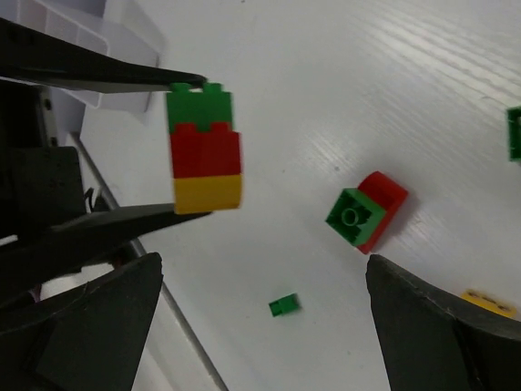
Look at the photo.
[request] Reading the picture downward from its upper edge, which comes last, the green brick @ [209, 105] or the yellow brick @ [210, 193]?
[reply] The yellow brick
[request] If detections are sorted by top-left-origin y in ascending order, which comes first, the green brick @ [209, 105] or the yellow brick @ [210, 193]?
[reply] The green brick
